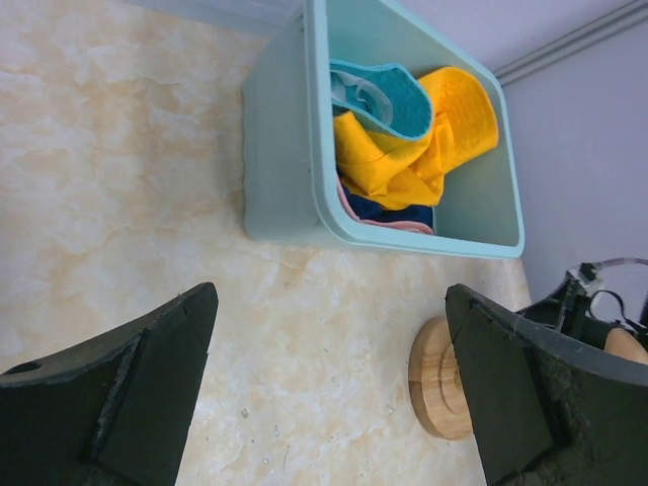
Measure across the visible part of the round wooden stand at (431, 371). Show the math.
True size ≈ 13.3 cm
Edges: (421, 328), (448, 439)
Apparent size = √((448 - 421)² + (439 - 328)²) = 114 px
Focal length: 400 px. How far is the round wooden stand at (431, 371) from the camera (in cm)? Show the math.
Distance from the camera = focal length × true size / apparent size = 400 × 13.3 / 114 = 46.7 cm
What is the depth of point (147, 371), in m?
0.095
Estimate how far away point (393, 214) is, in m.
0.409
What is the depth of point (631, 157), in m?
0.654
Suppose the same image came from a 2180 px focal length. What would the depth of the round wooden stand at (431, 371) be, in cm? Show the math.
Distance from the camera = focal length × true size / apparent size = 2180 × 13.3 / 114 = 254.3 cm
